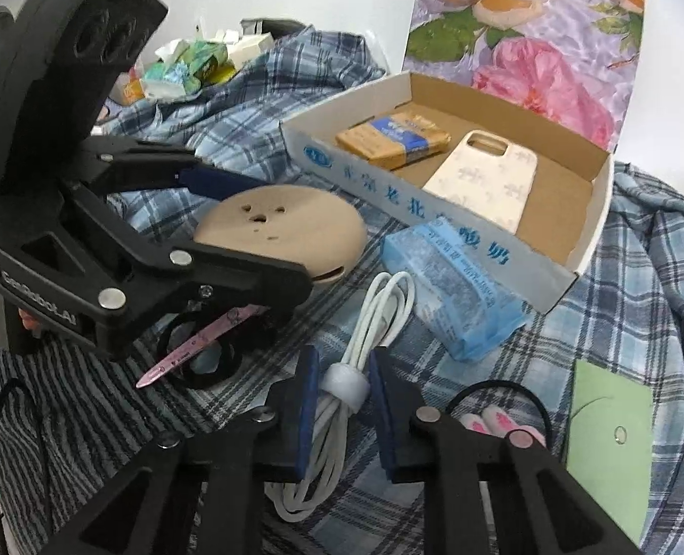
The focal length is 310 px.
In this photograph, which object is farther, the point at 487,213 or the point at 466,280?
the point at 487,213

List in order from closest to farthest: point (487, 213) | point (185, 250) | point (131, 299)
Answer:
point (131, 299) → point (185, 250) → point (487, 213)

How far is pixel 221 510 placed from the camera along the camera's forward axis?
44mm

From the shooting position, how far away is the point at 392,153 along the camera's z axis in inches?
8.86

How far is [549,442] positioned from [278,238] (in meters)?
0.154

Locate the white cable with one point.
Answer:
(346,383)

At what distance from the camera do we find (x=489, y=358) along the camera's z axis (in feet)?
0.456

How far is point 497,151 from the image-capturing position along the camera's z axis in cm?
24.5

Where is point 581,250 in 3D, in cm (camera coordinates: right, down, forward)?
(13.9, -1.5, 14.0)

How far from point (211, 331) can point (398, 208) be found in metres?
0.133

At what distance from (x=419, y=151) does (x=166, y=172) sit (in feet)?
0.625

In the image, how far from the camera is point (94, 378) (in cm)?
14.0

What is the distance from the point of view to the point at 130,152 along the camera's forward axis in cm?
13.0

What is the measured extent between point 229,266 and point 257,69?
0.394 metres

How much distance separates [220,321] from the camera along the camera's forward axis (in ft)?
0.454

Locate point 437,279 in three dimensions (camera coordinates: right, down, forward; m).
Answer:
(0.045, 0.001, 0.142)

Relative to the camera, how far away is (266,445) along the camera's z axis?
70mm

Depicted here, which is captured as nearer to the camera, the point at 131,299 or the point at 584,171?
the point at 131,299
